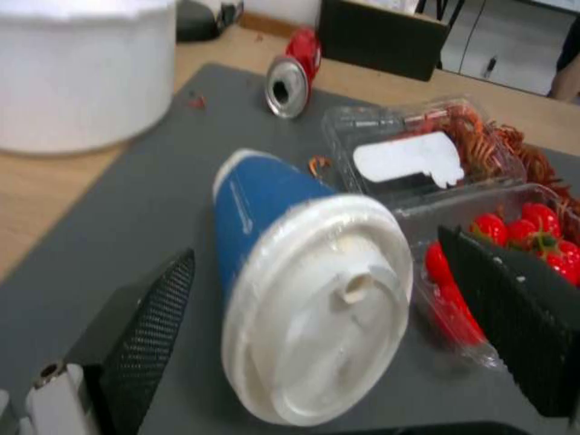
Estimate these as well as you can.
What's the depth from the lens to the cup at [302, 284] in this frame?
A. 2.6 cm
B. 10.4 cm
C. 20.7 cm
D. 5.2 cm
B.

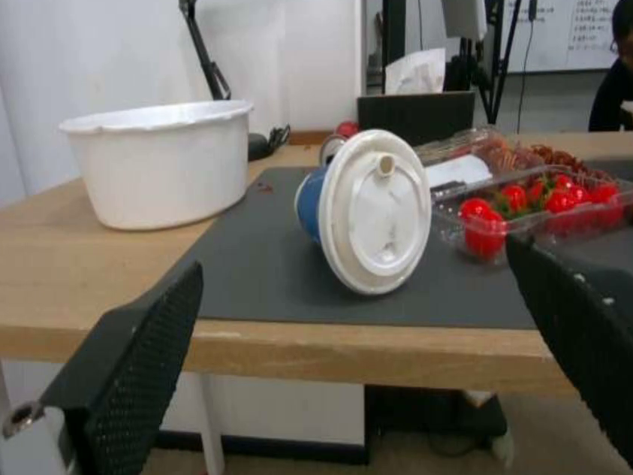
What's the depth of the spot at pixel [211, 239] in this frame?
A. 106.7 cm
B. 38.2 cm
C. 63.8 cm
B.

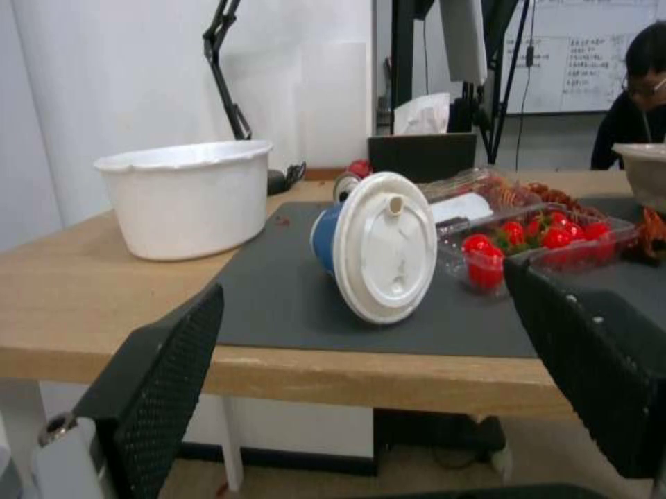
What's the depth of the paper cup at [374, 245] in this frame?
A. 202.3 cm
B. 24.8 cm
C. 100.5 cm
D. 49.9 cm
B.

